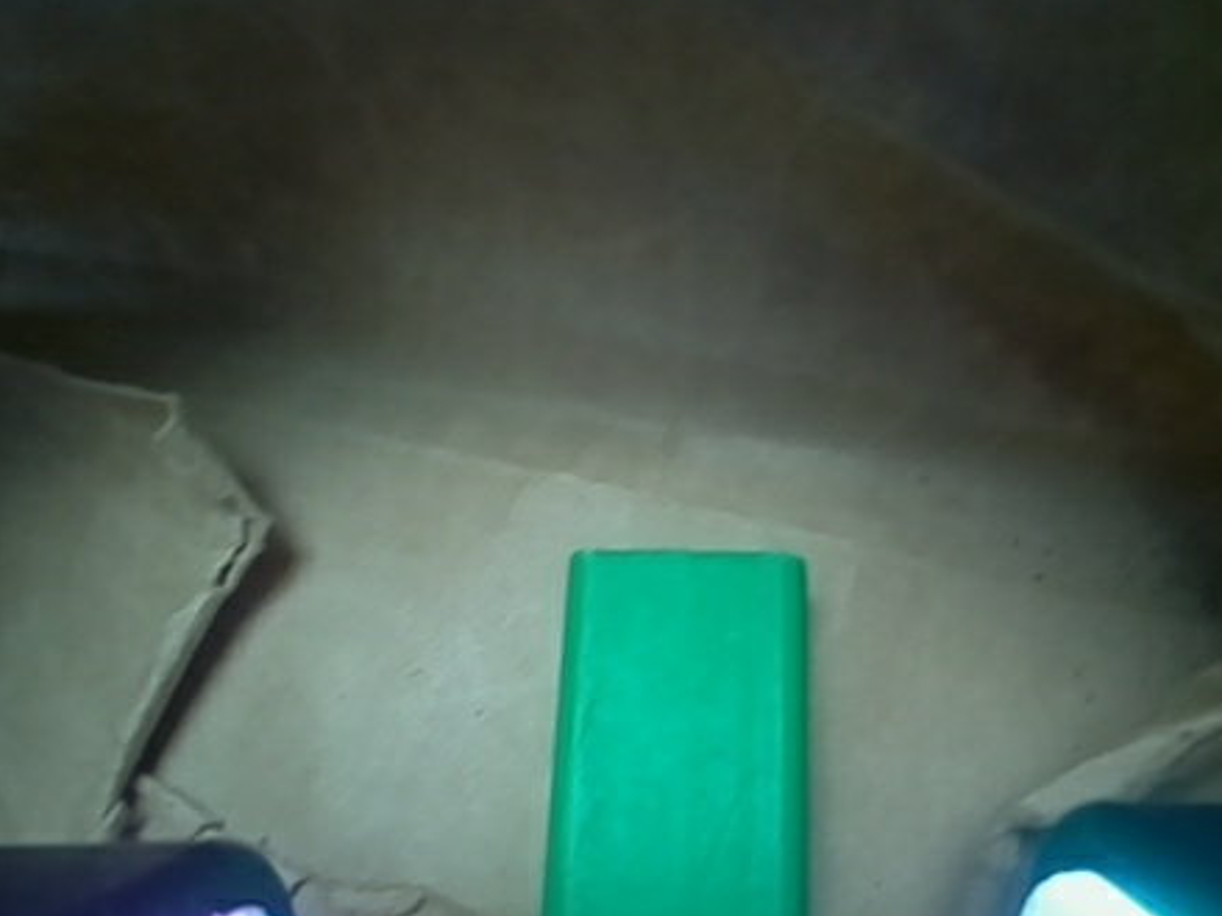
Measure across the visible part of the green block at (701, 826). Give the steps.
Actual size ≈ 2.9 cm
Opposite edges: (553, 817), (806, 833)
Apparent size = √((806 - 553)² + (833 - 817)²) = 254 px
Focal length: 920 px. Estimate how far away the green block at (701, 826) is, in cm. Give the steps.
Depth = focal length · actual size / apparent size = 920 · 2.9 / 254 = 10.5 cm
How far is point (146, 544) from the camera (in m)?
0.13
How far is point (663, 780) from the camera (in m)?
0.11
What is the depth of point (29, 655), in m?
0.13
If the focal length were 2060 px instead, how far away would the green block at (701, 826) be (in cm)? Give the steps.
Depth = focal length · actual size / apparent size = 2060 · 2.9 / 254 = 23.5 cm
